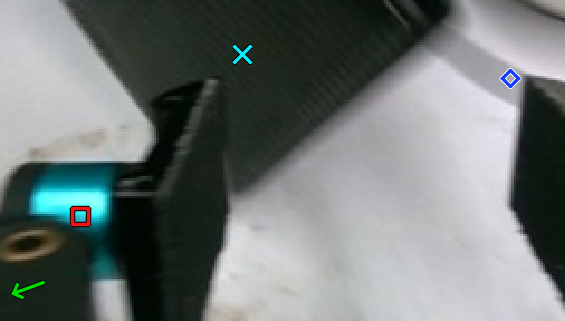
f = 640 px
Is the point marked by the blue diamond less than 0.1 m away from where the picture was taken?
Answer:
nope
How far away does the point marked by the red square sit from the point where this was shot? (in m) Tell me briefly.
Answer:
It's roughly 0.084 m from the lens.
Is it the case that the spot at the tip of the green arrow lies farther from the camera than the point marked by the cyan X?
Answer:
nope
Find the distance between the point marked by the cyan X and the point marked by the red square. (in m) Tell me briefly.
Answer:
Somewhere around 0.085 m.
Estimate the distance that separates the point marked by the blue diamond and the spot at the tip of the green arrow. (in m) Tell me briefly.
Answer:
I get 0.174 m.
